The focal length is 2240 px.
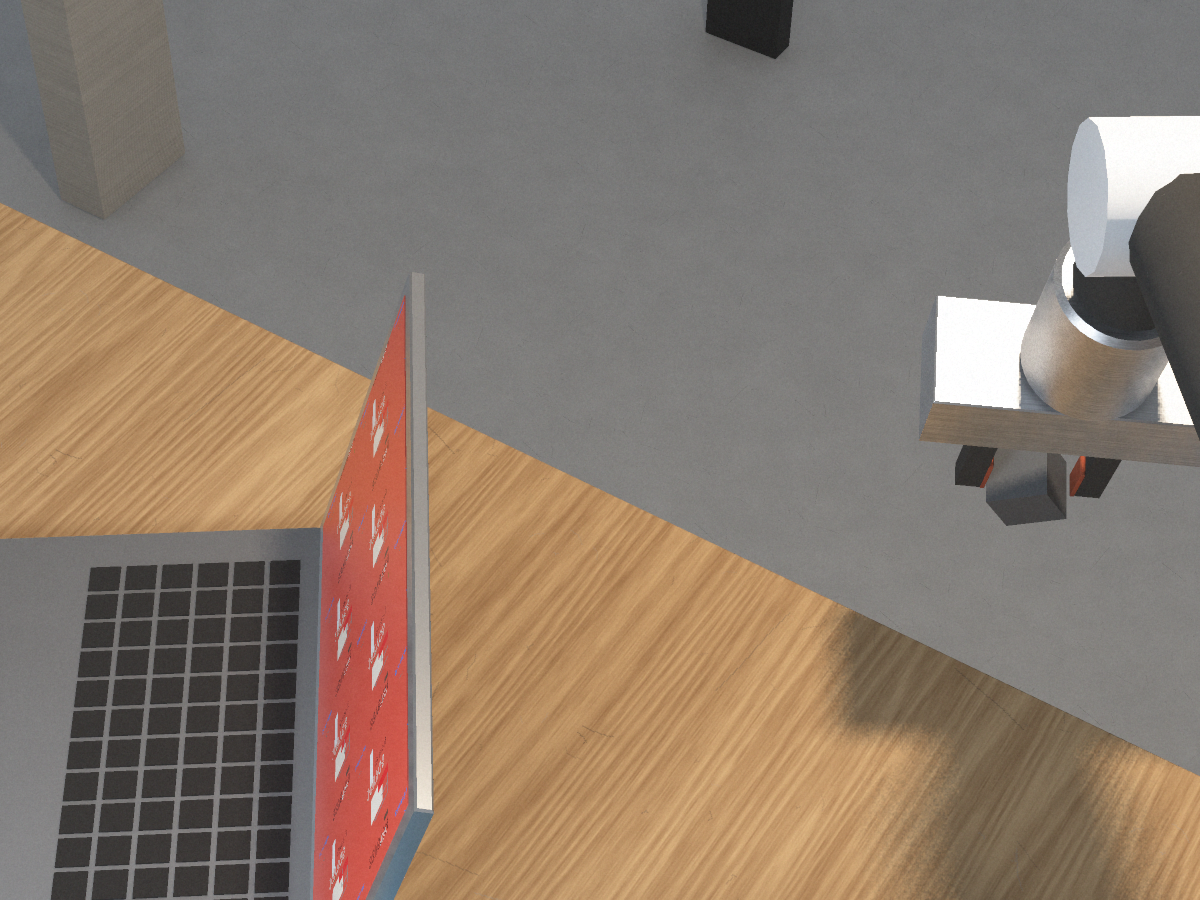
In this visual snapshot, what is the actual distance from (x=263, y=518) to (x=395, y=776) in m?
0.35

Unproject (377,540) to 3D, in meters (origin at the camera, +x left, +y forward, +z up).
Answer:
(0.104, 1.044, -0.042)

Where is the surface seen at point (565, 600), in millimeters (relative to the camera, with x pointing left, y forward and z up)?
(18, 1199, -81)

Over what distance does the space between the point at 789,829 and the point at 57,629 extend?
0.39 metres

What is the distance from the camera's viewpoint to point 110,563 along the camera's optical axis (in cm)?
119.6

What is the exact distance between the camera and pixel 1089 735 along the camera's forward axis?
114.4 centimetres

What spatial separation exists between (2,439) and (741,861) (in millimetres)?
494

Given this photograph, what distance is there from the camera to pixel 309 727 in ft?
3.69

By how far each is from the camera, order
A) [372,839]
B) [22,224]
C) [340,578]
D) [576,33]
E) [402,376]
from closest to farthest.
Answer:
1. [372,839]
2. [402,376]
3. [340,578]
4. [22,224]
5. [576,33]

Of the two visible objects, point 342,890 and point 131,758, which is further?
point 131,758

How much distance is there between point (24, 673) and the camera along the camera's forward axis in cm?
114.4

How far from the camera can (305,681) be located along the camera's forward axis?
1144 mm

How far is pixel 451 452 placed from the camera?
4.176ft

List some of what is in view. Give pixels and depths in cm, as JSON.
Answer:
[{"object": "cube", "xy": [1027, 487], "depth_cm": 112.9}]

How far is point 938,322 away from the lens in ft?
3.38

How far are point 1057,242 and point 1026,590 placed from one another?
57.7 cm

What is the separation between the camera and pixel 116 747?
1.11 m

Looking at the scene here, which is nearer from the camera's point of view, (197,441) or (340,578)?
(340,578)
